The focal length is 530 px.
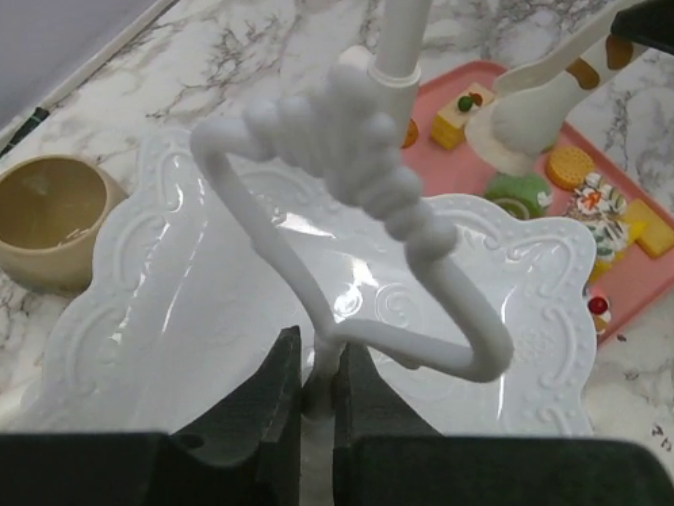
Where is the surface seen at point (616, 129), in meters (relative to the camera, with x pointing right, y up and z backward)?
(0.299, 0.132, -0.563)

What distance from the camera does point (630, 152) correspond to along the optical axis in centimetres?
54.7

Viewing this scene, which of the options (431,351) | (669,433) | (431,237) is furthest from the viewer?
(669,433)

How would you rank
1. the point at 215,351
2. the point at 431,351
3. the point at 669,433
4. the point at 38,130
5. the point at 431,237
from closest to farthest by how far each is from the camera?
the point at 431,237 → the point at 431,351 → the point at 215,351 → the point at 669,433 → the point at 38,130

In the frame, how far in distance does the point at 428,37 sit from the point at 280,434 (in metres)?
0.615

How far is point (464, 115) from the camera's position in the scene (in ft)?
1.663

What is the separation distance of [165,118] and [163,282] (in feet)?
1.370

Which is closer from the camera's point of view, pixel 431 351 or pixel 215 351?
pixel 431 351

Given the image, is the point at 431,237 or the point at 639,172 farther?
the point at 639,172

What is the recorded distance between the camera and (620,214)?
1.520ft

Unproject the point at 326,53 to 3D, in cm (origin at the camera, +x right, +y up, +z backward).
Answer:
(-1.1, 21.9, -59.2)

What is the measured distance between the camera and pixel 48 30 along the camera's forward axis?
0.519m

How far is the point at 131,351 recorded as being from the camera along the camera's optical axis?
0.482 ft

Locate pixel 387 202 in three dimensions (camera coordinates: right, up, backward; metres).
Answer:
(0.008, 0.007, -0.079)

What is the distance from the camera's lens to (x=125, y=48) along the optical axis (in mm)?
578

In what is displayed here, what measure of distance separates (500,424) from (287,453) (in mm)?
86

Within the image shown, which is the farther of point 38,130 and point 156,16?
point 156,16

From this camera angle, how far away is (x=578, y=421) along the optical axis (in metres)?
0.139

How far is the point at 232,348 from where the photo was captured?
15.4 cm

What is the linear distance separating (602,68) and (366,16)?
376 millimetres

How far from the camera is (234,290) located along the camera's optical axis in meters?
0.161

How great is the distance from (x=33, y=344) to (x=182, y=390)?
0.327 metres

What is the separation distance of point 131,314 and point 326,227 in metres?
0.065
